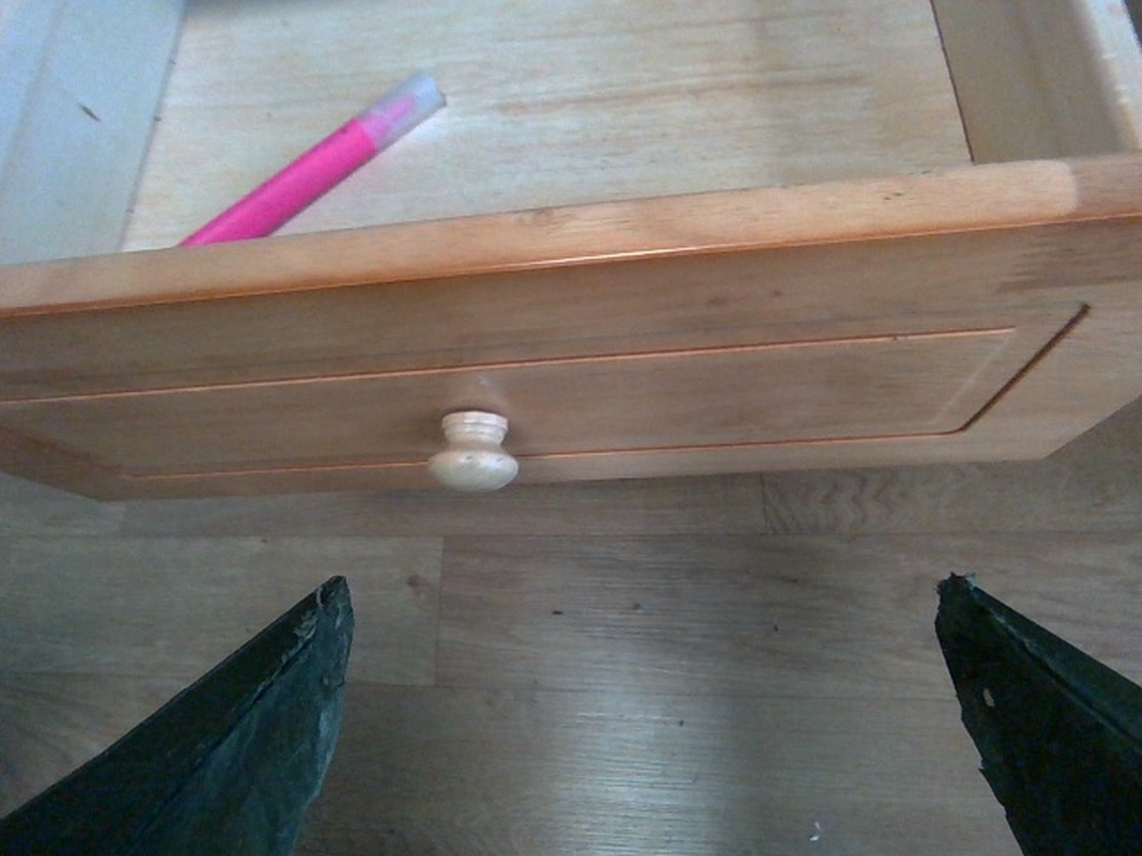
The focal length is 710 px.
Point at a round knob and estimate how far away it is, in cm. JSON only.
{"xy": [473, 452], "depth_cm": 19.1}
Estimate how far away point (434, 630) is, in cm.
52.5
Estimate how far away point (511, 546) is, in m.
0.538
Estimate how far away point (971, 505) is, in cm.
49.2
